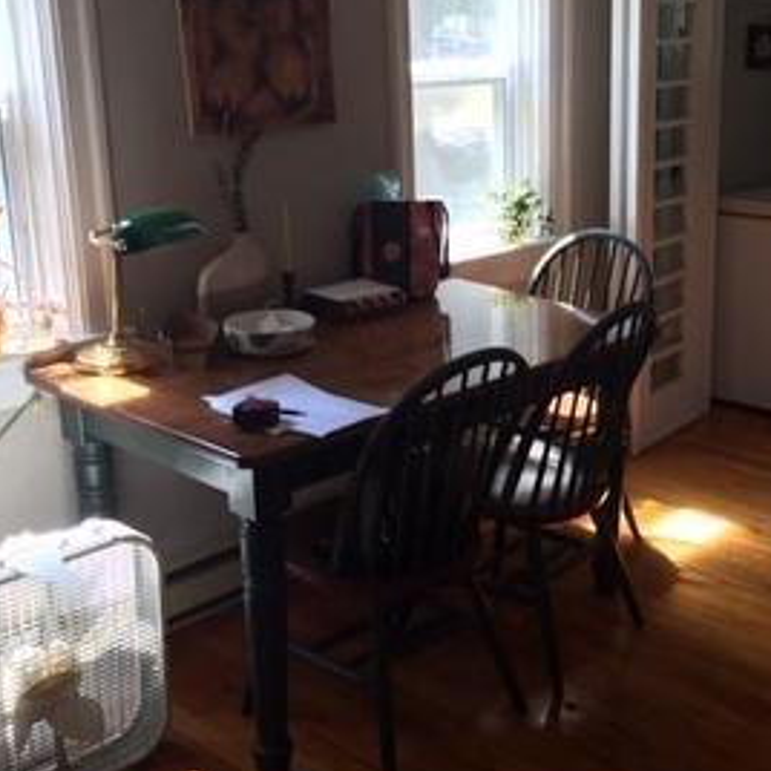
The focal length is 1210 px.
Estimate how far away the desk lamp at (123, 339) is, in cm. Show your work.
Opposite edges: (156, 209), (88, 373)
Real size ≈ 38.5 cm
Apparent size = √((156 - 88)² + (373 - 209)²) = 178 px
Distance from the camera = focal length × real size / apparent size = 1210 × 38.5 / 178 = 261.7 cm
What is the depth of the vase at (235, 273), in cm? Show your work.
Opposite edges: (235, 234), (235, 311)
Real size ≈ 18.7 cm
Apparent size = 311 - 234 = 77 px
Distance from the camera = focal length × real size / apparent size = 1210 × 18.7 / 77 = 293.9 cm
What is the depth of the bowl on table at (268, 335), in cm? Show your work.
Opposite edges: (221, 334), (315, 330)
Real size ≈ 21.3 cm
Apparent size = √((315 - 221)² + (334 - 330)²) = 94 px
Distance from the camera = focal length × real size / apparent size = 1210 × 21.3 / 94 = 274.2 cm
